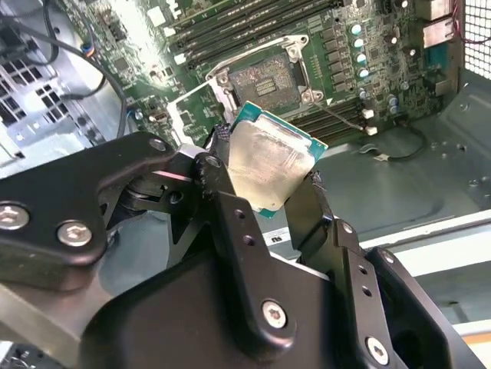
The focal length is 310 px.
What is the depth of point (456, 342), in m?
0.09
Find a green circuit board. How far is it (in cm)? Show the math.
Location: (161, 46)
Edge pixels: (110, 72), (433, 72)
Apparent span = 433 − 110 = 323 px
True span ≈ 31.1 cm
Distance from the camera = focal length × true span ÷ apparent span = 310 × 31.1 ÷ 323 = 29.8 cm
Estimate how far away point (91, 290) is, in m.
0.06
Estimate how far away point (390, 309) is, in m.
0.10
